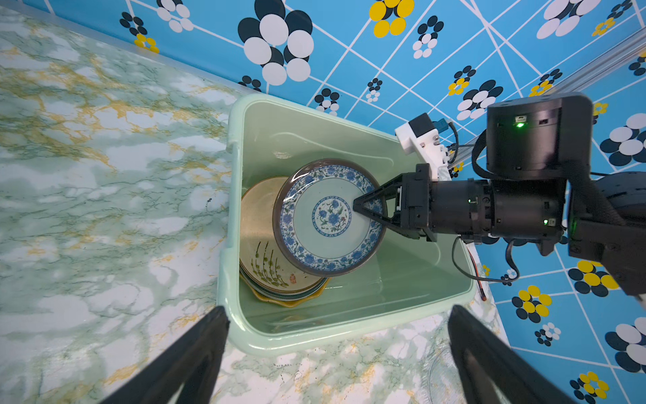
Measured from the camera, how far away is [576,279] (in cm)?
58.6

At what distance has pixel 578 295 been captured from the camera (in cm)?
57.8

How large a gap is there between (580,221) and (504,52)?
543mm

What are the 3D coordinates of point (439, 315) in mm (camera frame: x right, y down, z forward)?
(244, 287, 540)

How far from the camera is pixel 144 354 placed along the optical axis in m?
0.267

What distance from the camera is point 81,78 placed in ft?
1.145

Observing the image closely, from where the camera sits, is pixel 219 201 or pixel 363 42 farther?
pixel 363 42

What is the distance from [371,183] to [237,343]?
0.225 meters

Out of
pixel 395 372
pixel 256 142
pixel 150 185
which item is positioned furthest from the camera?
pixel 395 372

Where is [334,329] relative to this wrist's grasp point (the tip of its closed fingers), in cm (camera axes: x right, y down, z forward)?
(-0.1, 7.0, 11.1)

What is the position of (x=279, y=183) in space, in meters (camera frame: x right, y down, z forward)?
(-0.099, -0.006, 0.386)

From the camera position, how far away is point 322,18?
444 millimetres

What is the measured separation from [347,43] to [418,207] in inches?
16.22

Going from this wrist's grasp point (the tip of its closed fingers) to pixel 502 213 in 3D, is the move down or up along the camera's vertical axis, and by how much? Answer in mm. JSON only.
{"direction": "up", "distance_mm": 28}

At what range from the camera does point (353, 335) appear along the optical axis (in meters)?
0.216

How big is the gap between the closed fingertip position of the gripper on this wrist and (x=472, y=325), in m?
0.051

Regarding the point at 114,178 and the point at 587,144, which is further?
the point at 114,178

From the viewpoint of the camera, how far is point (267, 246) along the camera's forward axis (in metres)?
0.349

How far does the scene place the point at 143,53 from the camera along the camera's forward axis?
1.384ft

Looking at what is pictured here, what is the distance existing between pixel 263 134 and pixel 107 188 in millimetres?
227

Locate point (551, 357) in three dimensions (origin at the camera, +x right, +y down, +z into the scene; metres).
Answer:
(0.567, 0.425, 0.600)

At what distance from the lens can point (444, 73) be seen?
0.589 meters

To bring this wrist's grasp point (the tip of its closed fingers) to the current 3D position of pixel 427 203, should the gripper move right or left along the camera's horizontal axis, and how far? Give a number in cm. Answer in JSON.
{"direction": "right", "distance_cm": 9.1}

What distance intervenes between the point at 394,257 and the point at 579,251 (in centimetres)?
30.0

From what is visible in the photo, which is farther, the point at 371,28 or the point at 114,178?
the point at 371,28

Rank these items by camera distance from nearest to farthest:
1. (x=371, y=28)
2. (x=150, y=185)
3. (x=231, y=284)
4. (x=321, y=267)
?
1. (x=231, y=284)
2. (x=321, y=267)
3. (x=150, y=185)
4. (x=371, y=28)

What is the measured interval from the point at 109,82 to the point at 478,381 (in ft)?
1.828
